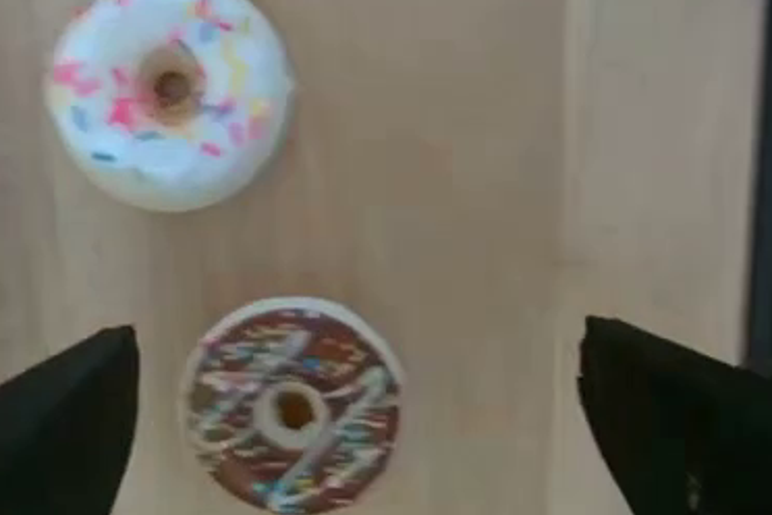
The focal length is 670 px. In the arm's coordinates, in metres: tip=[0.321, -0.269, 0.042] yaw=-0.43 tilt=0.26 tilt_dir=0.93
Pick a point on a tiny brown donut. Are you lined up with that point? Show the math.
Tiny brown donut: pixel (291, 405)
Where the gripper would land: (330, 293)
Error right in the image ≈ -0.009 m
Error up in the image ≈ -0.024 m
Image right, in the arm's axes = (cos(yaw), sin(yaw)) = (cos(-0.43), sin(-0.43)) = (0.909, -0.417)
Image up, in the arm's axes = (-sin(yaw), cos(yaw)) = (0.417, 0.909)
Move = error right × image right + error up × image up = -0.009 × (0.909, -0.417) + (-0.024) × (0.417, 0.909) = (-0.018, -0.018) m
Target = tip + move = (0.321, -0.269) + (-0.018, -0.018) = (0.303, -0.287) m
Distance to move = √((-0.018)² + (-0.018)²) = 0.025 m
Lined up (within 0.02 m)? 0.025 ≥ 0.02, so no
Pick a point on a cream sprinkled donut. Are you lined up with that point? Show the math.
Cream sprinkled donut: pixel (171, 88)
Where the gripper would land: (330, 293)
Error right in the image ≈ -0.033 m
Error up in the image ≈ 0.044 m
Image right, in the arm's axes = (cos(yaw), sin(yaw)) = (cos(-0.43), sin(-0.43)) = (0.909, -0.417)
Image up, in the arm's axes = (-sin(yaw), cos(yaw)) = (0.417, 0.909)
Move = error right × image right + error up × image up = -0.033 × (0.909, -0.417) + 0.044 × (0.417, 0.909) = (-0.012, 0.054) m
Target = tip + move = (0.321, -0.269) + (-0.012, 0.054) = (0.309, -0.215) m
Distance to move = √((-0.012)² + 0.054²) = 0.055 m
Lined up (within 0.02 m)? 0.055 ≥ 0.02, so no
